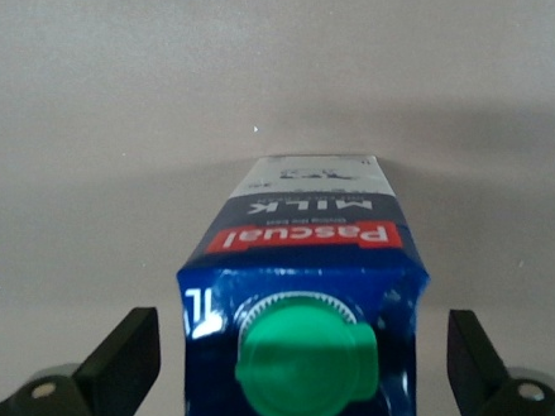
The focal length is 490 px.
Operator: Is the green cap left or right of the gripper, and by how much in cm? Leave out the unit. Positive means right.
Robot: 0.4
